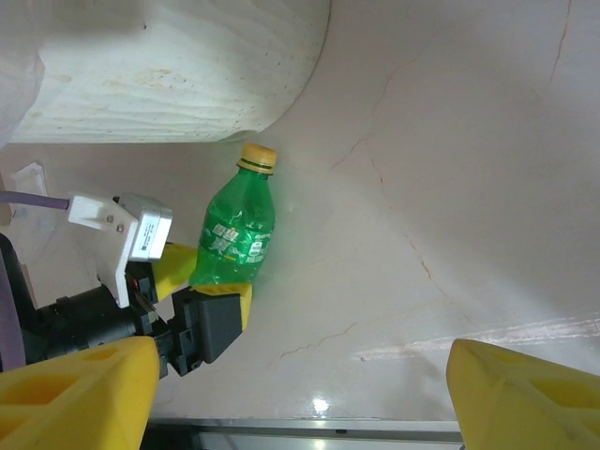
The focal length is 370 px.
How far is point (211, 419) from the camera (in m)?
0.432
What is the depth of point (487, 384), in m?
0.076
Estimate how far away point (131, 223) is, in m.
0.243
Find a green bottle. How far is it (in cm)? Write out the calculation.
Position in the image: (239, 230)
Endpoints: (206, 211), (274, 228)
Apparent size = √((274 - 206)² + (228 - 211)²) = 70 px
True size ≈ 5.9 cm
Distance from the camera = focal length · true size / apparent size = 370 · 5.9 / 70 = 31.2 cm
